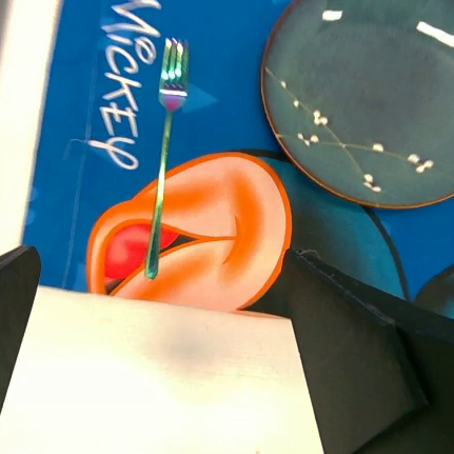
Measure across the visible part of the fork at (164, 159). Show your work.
Real span ≈ 21.7 cm
Endpoints: (152, 278), (178, 40)
Apparent span = √((178 − 152)² + (278 − 40)²) = 239 px
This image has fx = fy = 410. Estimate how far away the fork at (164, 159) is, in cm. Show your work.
Distance from the camera = focal length × real span ÷ apparent span = 410 × 21.7 ÷ 239 = 37.2 cm
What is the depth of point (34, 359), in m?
0.35
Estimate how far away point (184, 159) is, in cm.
36.5
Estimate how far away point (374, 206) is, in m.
0.33
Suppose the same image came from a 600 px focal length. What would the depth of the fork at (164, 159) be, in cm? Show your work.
Distance from the camera = focal length × real span ÷ apparent span = 600 × 21.7 ÷ 239 = 54.5 cm
